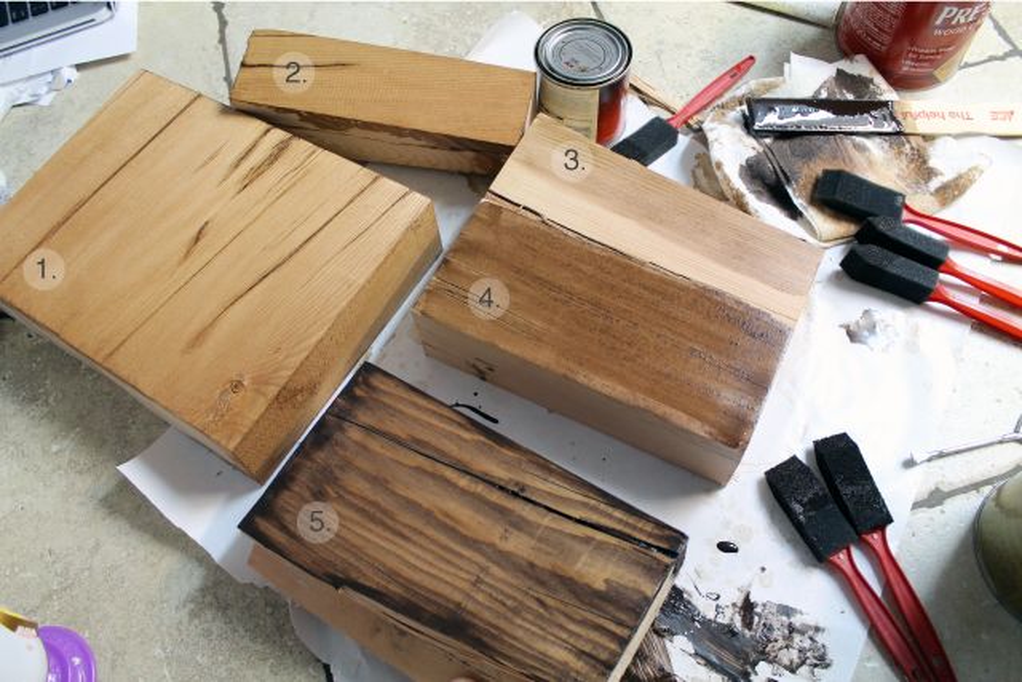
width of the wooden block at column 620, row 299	0.229m.
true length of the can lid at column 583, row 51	0.069m.
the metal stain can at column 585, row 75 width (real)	0.067m.
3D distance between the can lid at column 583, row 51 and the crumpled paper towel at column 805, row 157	0.189m.
